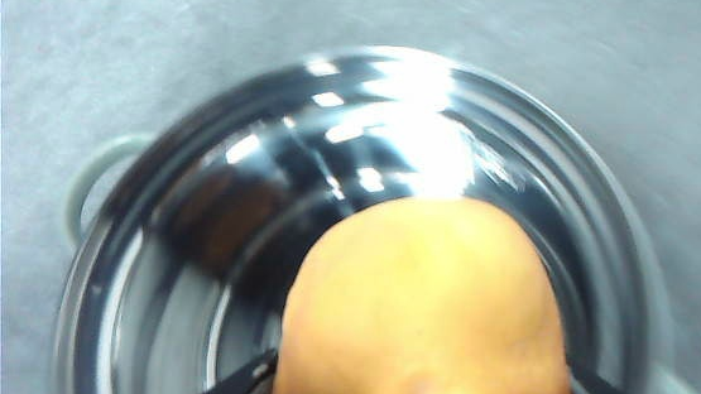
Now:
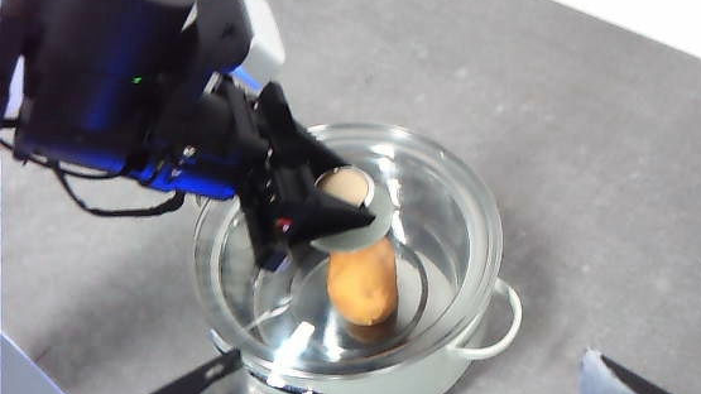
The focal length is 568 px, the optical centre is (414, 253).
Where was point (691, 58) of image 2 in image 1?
out of view
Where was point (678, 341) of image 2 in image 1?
out of view
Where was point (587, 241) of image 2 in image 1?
out of view
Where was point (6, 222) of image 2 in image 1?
out of view
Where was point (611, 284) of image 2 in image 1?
out of view
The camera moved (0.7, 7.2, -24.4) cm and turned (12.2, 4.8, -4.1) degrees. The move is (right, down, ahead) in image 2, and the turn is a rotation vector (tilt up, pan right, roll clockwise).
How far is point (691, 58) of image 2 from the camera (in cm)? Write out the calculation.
In image 1: out of view, so can't triangulate
Depth by eye ≈ 74.2 cm
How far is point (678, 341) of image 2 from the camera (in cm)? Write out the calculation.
In image 1: out of view, so can't triangulate
Depth by eye ≈ 54.1 cm
